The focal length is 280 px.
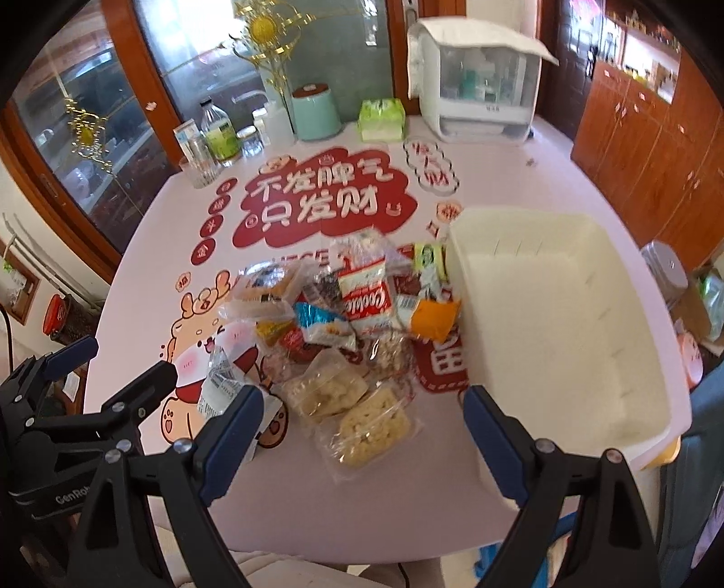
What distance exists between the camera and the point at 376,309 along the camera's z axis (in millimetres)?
295

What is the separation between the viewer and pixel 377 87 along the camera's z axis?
55.5cm

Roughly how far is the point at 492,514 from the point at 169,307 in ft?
1.803

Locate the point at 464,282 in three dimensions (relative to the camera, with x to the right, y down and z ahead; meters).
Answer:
(0.100, -0.028, 0.258)

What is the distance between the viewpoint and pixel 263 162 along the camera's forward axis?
559 millimetres

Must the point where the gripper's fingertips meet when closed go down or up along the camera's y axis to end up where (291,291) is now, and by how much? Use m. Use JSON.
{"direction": "up", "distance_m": 0.059}

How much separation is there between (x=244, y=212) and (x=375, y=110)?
1.184 ft

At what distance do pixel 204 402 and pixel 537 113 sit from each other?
3.689 meters

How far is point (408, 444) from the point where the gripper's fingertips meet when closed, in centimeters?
17.7

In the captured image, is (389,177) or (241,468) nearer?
(241,468)

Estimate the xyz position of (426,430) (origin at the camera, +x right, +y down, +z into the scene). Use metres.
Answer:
(0.067, 0.126, 0.269)

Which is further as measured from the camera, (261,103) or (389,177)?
(261,103)

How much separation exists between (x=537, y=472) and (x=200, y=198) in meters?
0.713

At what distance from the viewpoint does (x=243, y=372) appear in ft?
0.972

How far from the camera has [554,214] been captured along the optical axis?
0.934ft

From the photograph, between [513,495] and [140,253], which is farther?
[140,253]

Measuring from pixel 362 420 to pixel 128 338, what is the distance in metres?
0.449

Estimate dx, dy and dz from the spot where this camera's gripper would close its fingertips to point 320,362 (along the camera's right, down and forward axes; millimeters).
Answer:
(-44, 15, 145)

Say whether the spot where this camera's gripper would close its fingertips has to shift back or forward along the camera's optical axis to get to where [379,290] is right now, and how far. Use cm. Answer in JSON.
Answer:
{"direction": "forward", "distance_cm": 16.0}

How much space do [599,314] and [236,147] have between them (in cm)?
83.1

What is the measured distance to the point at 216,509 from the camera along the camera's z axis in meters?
0.239

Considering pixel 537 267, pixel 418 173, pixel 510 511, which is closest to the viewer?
pixel 510 511

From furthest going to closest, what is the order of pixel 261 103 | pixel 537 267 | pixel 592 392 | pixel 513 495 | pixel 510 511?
1. pixel 261 103
2. pixel 537 267
3. pixel 592 392
4. pixel 510 511
5. pixel 513 495

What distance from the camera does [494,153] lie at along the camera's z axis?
0.491m

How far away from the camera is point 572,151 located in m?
1.445

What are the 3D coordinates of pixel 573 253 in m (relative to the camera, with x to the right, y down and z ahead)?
(0.329, -0.090, 0.334)

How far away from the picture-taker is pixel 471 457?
9.77 inches
